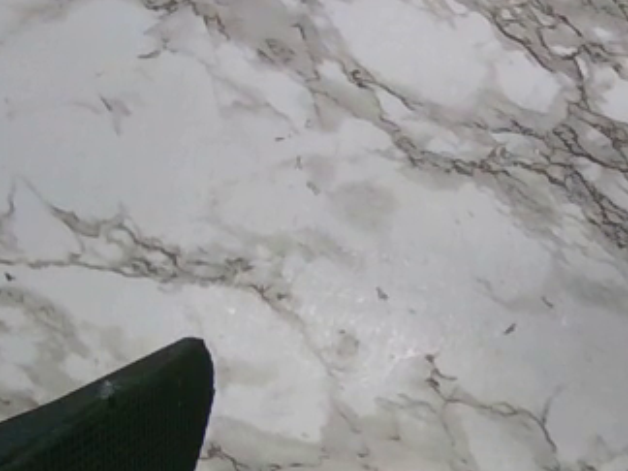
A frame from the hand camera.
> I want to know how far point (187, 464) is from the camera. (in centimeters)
About 14.4 centimetres
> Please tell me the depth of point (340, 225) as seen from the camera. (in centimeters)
About 36.1 centimetres
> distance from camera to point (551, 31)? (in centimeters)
About 37.4 centimetres
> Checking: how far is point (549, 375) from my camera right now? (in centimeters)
About 33.9 centimetres
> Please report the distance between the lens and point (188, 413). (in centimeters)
About 14.3 centimetres
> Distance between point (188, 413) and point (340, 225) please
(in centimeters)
About 22.2 centimetres
